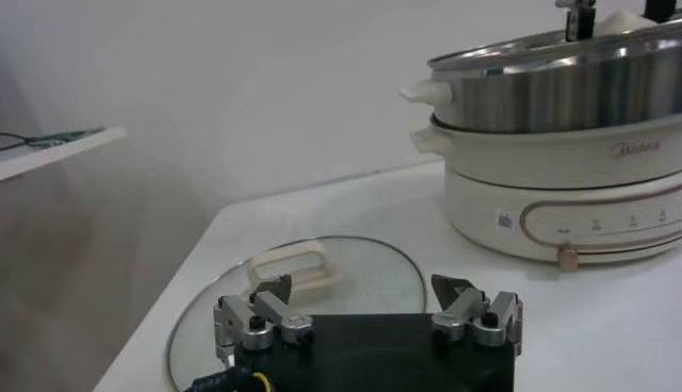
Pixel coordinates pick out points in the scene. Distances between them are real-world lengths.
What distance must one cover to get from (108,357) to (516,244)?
1030 mm

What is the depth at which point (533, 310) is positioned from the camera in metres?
0.321

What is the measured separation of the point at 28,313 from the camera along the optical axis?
2.768 feet

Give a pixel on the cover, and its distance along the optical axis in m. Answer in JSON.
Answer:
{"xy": [352, 266], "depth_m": 0.443}

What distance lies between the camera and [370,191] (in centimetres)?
67.2

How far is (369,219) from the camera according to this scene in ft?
1.841

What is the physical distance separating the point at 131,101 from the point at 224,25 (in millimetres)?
240

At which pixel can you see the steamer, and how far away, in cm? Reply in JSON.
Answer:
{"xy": [555, 86], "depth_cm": 29.7}

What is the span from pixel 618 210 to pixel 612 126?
0.082m

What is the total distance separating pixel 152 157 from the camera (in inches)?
28.60

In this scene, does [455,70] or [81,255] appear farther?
[81,255]

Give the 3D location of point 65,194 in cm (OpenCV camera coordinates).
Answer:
(-60.0, -1.1, 74.4)

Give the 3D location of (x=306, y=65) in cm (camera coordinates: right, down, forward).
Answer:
(-7.4, -25.9, 67.7)

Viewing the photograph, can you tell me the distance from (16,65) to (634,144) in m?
0.956

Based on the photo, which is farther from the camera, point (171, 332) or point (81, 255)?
point (81, 255)

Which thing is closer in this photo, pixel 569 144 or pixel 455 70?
pixel 569 144

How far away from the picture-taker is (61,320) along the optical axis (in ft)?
2.810

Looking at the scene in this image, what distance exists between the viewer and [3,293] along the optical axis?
2.687 ft

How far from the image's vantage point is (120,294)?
2.759 feet
